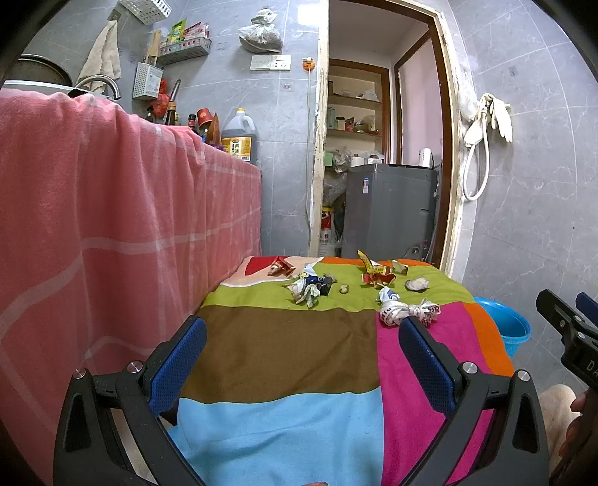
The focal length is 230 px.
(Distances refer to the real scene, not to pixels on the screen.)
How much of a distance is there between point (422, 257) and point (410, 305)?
1167 mm

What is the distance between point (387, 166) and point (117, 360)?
55.49 inches

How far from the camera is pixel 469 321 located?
0.890 feet

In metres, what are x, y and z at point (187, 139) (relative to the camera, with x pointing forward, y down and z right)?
(0.221, -0.132, -0.132)

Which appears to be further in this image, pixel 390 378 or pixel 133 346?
pixel 390 378

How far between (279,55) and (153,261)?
99.6 cm

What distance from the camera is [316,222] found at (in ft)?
3.057

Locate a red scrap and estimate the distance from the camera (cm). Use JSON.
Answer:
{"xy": [281, 267], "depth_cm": 44.4}

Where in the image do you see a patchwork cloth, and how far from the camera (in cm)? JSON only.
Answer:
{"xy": [284, 348], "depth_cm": 24.6}

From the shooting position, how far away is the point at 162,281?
0.613 ft

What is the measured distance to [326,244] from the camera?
1.873 meters

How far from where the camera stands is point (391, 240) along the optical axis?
134.1 cm

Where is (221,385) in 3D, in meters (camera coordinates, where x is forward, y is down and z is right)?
(0.190, 0.133, -0.078)

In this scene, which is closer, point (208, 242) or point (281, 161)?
point (208, 242)

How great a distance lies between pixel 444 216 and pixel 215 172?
1.118 metres

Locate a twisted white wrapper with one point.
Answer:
[407,311]

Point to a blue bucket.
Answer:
[505, 325]

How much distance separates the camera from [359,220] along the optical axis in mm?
1452

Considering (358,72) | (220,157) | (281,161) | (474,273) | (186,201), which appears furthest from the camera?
(358,72)

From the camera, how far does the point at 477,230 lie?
90.1cm

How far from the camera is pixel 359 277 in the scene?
0.477m
